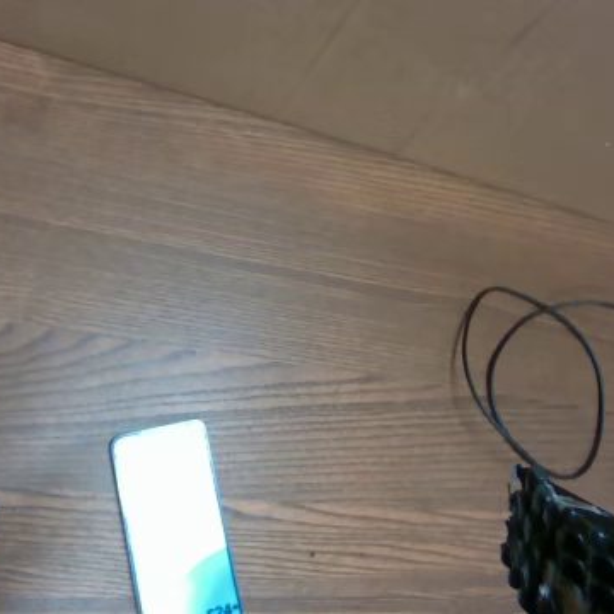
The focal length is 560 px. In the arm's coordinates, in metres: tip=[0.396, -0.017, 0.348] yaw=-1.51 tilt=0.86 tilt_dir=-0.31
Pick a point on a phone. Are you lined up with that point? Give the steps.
Phone: at (169, 497)
Where the gripper would land, going straight down: (62, 494)
Offset right in the image ≈ 0.078 m
Offset up in the image ≈ -0.001 m
Image right, in the arm's axes = (cos(yaw), sin(yaw)) = (cos(-1.51), sin(-1.51)) = (0.061, -0.998)
Image up, in the arm's axes = (-sin(yaw), cos(yaw)) = (0.998, 0.061)
Move = offset right × image right + offset up × image up = 0.078 × (0.061, -0.998) + (-0.001) × (0.998, 0.061) = (0.004, -0.078) m
Goal = tip + move = (0.396, -0.017) + (0.004, -0.078) = (0.400, -0.095) m
Length of the move = √(0.004² + (-0.078)²) = 0.078 m
Lined up (within 0.02 m)? 0.078 ≥ 0.02, so no
